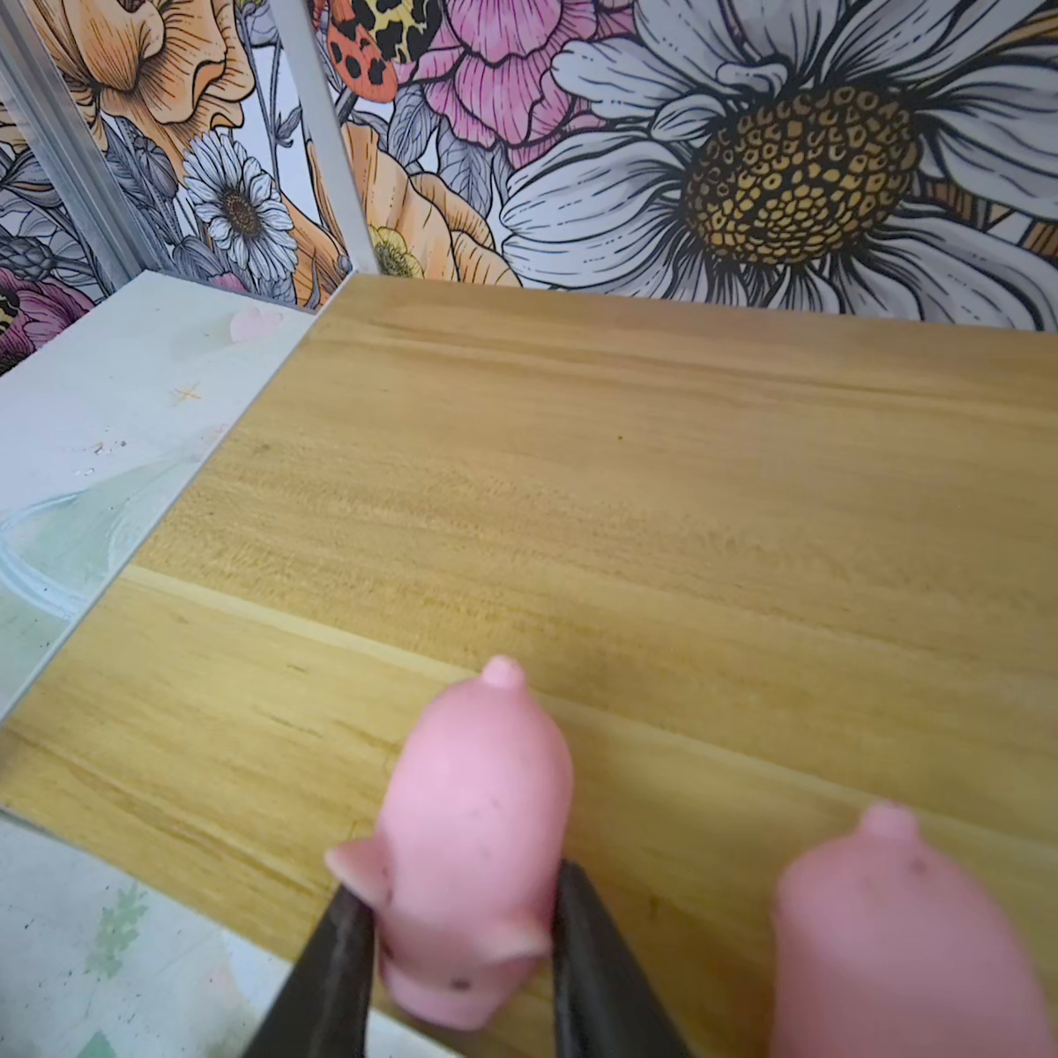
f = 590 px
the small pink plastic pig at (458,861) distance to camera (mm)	80
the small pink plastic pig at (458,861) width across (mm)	28
